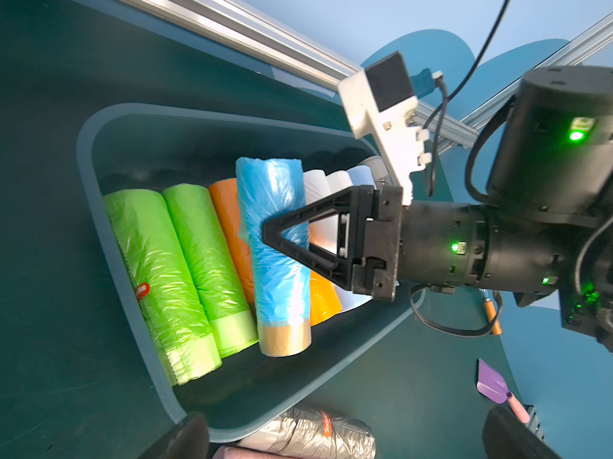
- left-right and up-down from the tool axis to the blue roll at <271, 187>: Left: 5.0 cm and up: 4.3 cm.
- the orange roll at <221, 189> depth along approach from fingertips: 20.4 cm.
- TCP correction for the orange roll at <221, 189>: Left: 11.7 cm and up: 2.4 cm.
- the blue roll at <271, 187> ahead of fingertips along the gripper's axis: 12.8 cm.
